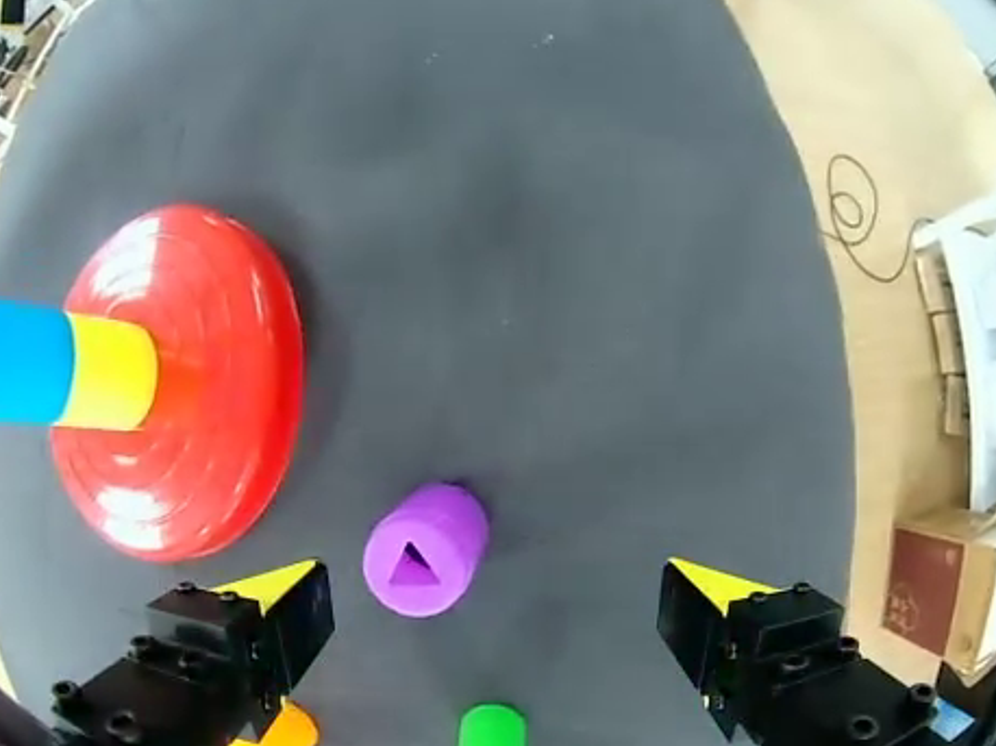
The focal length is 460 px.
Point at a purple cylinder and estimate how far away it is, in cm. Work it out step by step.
Location: (422, 551)
Opposite edges: (391, 513), (467, 589)
Size in the image = √((467 − 391)² + (589 − 513)²) = 107 px
Real size ≈ 3.1 cm
Depth = focal length × real size ÷ size in the image = 460 × 3.1 ÷ 107 = 13.3 cm
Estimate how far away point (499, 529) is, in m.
0.17
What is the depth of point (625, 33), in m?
0.17
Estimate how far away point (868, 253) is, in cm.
84.9
